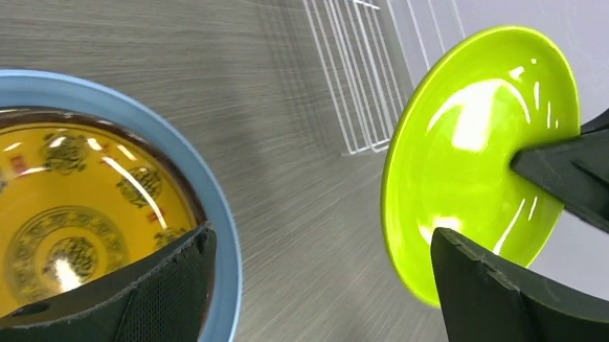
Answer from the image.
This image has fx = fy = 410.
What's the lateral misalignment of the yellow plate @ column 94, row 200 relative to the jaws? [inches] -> left 4.8
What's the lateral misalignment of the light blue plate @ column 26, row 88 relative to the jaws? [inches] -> left 5.6
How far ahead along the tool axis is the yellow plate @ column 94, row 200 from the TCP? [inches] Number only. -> 1.9
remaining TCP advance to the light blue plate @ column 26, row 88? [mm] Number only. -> 76
